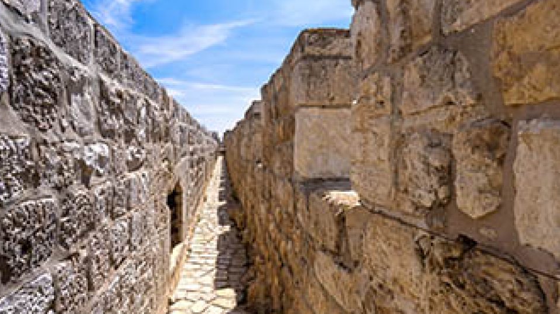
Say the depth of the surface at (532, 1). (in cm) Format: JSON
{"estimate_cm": 122.0}

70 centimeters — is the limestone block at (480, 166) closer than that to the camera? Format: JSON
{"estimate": false}

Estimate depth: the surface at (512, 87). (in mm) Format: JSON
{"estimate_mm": 1274}

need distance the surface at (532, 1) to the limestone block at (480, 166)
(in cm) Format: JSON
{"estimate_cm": 53.8}

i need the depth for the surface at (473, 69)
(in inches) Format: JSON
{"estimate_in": 55.0}

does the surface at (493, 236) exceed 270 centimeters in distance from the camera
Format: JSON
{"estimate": false}

